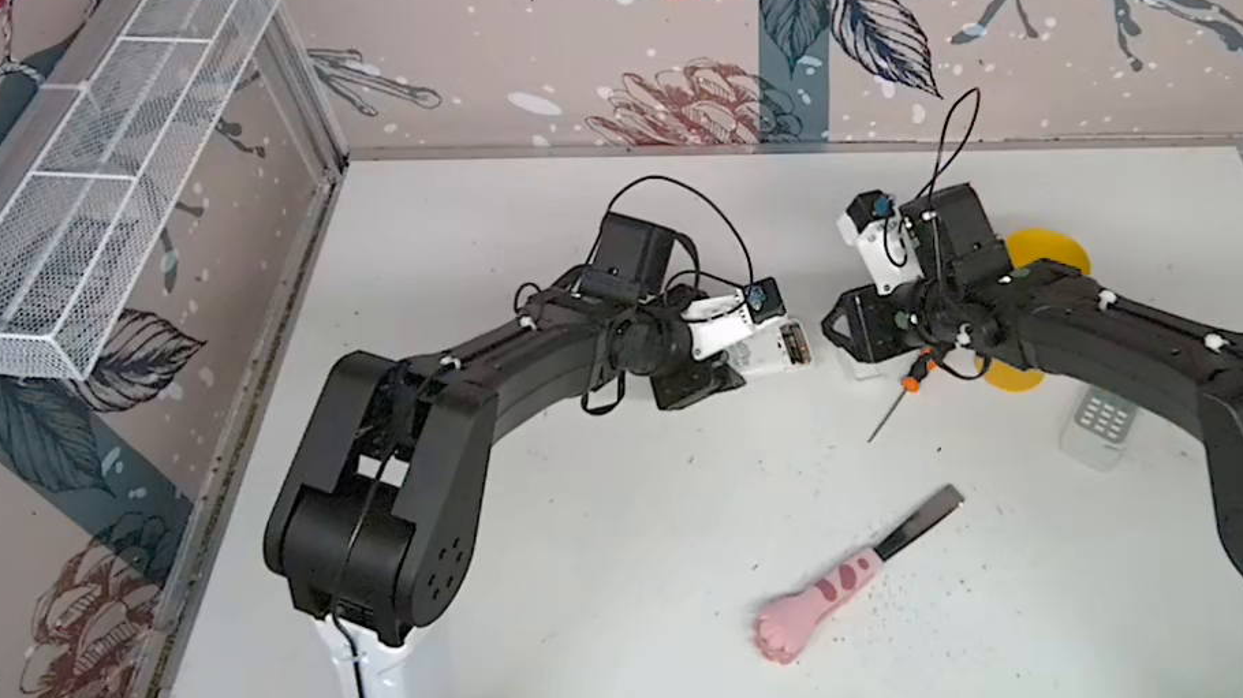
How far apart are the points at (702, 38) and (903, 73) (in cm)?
25.1
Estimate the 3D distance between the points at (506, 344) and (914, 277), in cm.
39.7
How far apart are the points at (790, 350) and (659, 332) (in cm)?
18.1
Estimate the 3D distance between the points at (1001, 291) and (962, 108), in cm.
14.8
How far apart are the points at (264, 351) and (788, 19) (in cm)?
70.2
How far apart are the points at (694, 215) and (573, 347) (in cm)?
17.0
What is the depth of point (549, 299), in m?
0.737
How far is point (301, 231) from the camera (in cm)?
122.0
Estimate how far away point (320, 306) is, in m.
1.097
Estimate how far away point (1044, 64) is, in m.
1.202
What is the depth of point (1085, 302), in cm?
66.8
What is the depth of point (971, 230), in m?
0.783
